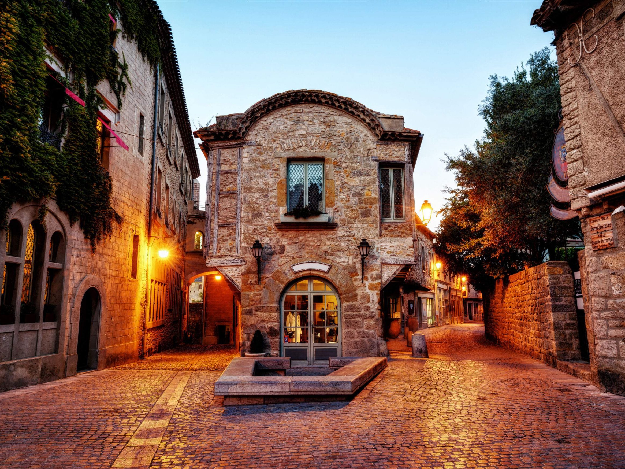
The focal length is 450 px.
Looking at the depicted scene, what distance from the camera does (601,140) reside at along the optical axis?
22.9ft

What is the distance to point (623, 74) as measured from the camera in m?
6.64

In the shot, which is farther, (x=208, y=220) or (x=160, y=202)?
(x=160, y=202)

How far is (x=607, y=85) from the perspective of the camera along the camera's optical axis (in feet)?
22.7

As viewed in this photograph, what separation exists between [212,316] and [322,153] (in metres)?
16.2

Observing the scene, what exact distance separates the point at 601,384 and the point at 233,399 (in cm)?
574

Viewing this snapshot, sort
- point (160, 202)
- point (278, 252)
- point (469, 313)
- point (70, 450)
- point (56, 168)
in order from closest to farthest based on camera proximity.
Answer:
point (70, 450) → point (56, 168) → point (278, 252) → point (160, 202) → point (469, 313)

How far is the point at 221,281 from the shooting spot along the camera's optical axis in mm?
25760

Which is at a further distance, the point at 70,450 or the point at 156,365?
the point at 156,365

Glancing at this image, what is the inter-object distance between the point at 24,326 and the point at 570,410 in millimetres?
9121

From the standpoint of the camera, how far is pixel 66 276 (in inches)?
376

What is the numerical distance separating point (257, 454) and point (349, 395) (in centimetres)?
261

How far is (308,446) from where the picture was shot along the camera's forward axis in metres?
4.65

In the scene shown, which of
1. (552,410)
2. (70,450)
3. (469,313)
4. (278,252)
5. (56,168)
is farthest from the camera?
(469,313)

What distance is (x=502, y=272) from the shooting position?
51.7ft

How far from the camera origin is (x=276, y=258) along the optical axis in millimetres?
11736

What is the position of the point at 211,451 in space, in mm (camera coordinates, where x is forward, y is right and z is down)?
(4597, -1034, 2224)

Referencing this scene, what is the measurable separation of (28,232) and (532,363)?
1144 cm

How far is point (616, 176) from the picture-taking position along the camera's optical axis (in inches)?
263

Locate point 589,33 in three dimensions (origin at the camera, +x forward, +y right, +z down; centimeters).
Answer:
(725, 443, -322)

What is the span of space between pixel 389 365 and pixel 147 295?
8124 millimetres

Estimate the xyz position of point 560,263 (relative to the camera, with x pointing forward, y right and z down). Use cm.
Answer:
(1043, 571, 66)
